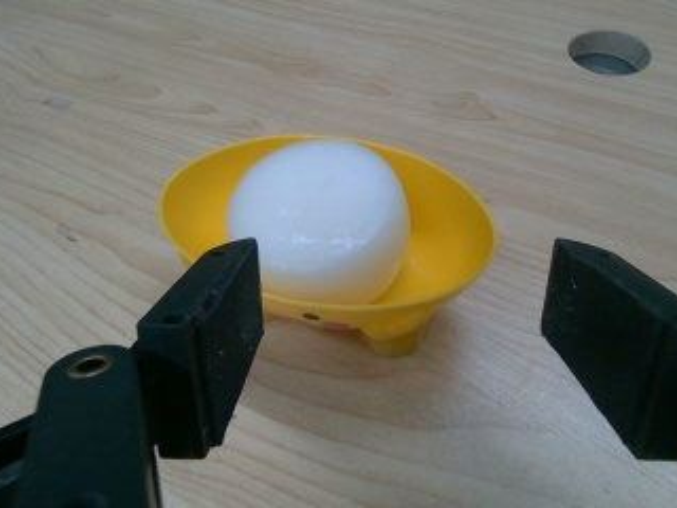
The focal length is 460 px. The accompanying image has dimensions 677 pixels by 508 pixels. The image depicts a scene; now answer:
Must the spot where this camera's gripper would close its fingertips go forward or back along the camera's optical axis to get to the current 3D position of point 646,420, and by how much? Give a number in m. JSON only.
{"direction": "back", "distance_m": 0.040}

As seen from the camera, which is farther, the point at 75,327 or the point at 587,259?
the point at 75,327

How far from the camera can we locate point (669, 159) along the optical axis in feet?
0.760

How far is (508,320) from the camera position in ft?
0.634

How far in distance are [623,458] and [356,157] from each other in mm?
145

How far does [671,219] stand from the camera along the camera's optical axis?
0.211 metres

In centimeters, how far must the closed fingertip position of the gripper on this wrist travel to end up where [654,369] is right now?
5.6

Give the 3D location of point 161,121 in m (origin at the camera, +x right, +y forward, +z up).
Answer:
(-0.112, 0.301, 0.085)

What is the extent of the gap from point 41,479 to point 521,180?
234 mm

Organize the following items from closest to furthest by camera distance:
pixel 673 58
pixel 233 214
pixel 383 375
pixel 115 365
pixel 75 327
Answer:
pixel 115 365
pixel 233 214
pixel 383 375
pixel 75 327
pixel 673 58

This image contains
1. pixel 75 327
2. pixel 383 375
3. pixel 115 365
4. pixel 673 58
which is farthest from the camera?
pixel 673 58

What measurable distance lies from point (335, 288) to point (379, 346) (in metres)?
0.047

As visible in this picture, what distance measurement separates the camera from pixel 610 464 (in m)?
0.157

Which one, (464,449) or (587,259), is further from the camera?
(464,449)

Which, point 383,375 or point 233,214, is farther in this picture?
point 383,375

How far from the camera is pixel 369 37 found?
1.071ft

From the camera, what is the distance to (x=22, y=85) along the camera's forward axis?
344 mm

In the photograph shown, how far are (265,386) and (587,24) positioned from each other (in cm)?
31.5

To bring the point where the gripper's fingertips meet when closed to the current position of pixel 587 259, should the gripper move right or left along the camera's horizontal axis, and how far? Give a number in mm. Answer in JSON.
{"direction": "right", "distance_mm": 33}

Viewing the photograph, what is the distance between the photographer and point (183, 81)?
32.3cm

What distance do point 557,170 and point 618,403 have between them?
0.187 m

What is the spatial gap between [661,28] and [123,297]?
36.8cm

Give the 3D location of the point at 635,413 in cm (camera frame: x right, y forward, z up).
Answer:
(4.9, 7.3, -2.6)

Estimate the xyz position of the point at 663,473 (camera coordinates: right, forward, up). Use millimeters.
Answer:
(114, 154, -77)

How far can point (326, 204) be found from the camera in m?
0.159

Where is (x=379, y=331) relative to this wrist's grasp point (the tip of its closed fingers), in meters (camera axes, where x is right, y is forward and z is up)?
(-0.001, 0.047, -0.020)

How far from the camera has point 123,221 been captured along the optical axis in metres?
0.255
